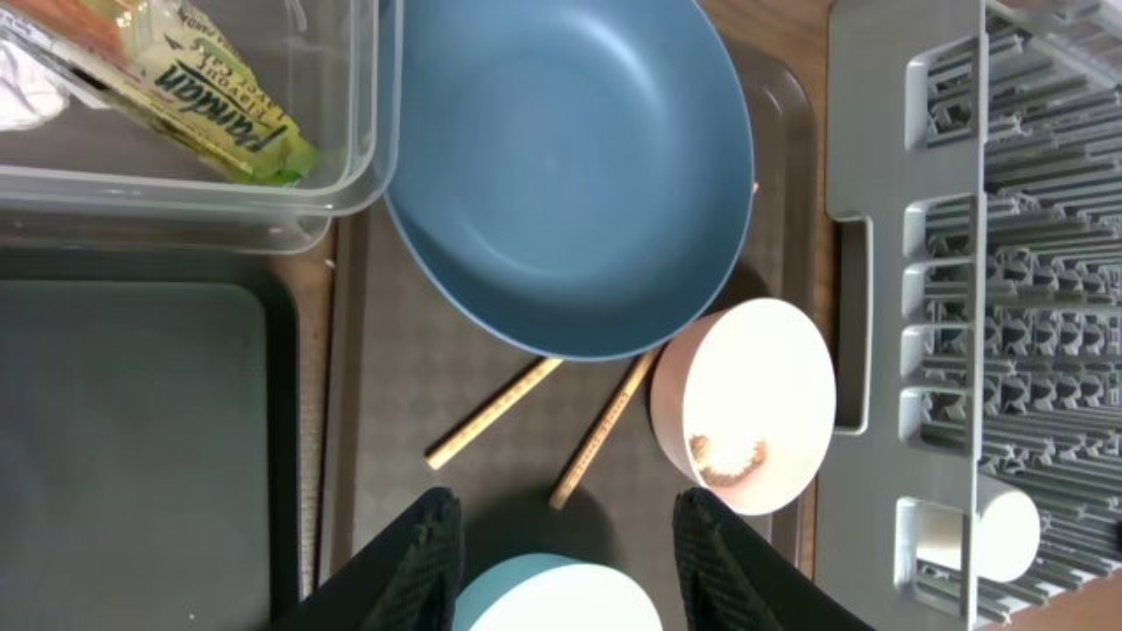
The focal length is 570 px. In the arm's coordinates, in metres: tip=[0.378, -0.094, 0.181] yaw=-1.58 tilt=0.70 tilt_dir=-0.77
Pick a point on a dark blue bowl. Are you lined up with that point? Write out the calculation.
Dark blue bowl: pixel (570, 195)
Where the gripper would land, going straight down: (357, 399)
Gap right in the image ≈ 0.107 m
Gap up in the image ≈ 0.105 m
Image right, in the arm's axes = (cos(yaw), sin(yaw)) = (cos(-1.58), sin(-1.58)) = (-0.009, -1.000)
Image up, in the arm's axes = (-sin(yaw), cos(yaw)) = (1.000, -0.009)
Move = gap right * image right + gap up * image up = 0.107 * (-0.009, -1.000) + 0.105 * (1.000, -0.009) = (0.104, -0.108) m
Target = tip + move = (0.378, -0.094) + (0.104, -0.108) = (0.482, -0.202) m
Length of the move = sqrt(0.104^2 + (-0.108)^2) = 0.150 m
Lined up (within 0.02 m)? 0.150 >= 0.02, so no
